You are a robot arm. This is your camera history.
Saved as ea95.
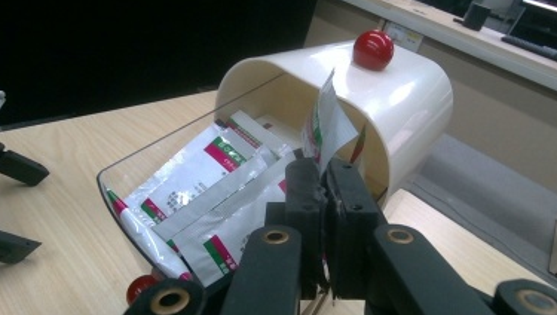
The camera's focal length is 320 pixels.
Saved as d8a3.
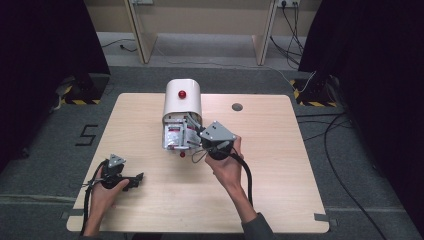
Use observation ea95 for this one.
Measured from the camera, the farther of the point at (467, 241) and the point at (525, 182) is the point at (525, 182).
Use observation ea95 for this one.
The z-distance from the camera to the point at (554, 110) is 1171 millimetres.
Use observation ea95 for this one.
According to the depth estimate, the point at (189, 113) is 512 millimetres from the camera.
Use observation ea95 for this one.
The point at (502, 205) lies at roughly 1634 millimetres from the camera.
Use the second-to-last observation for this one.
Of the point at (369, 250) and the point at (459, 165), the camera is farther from the point at (459, 165).
